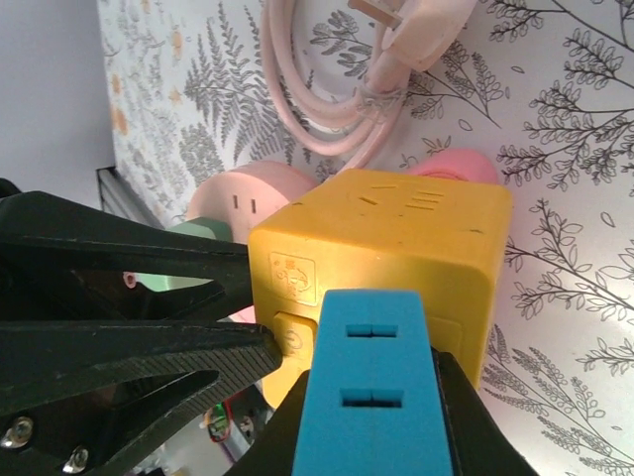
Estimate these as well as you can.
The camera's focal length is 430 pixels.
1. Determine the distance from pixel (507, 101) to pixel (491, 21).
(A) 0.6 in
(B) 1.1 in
B
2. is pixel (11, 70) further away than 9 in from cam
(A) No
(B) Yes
B
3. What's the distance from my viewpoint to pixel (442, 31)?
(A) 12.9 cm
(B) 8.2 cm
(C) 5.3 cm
A
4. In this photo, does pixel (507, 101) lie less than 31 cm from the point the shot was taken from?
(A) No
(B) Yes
B
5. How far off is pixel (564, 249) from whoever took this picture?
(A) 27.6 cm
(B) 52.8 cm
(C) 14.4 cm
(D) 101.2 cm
C
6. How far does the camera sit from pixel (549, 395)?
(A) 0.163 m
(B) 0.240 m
A
